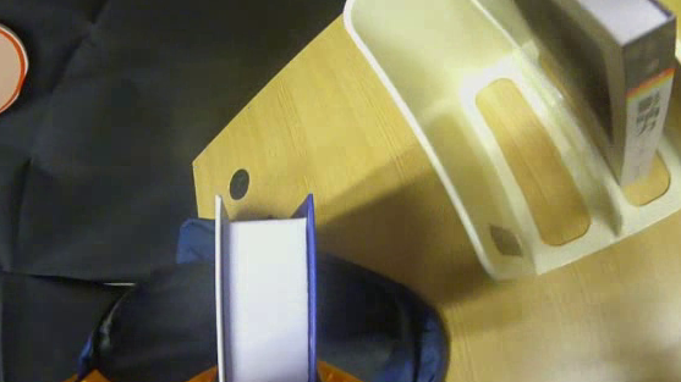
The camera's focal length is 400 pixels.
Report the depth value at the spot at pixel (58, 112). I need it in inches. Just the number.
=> 18.2
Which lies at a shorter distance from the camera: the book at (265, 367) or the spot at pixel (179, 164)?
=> book at (265, 367)
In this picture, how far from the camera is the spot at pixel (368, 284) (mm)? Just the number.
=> 393
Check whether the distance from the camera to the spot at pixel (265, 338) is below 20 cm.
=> Yes.
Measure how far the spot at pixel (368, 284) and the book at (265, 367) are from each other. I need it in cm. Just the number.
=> 27.6
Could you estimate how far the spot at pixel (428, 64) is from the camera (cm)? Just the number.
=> 33.0
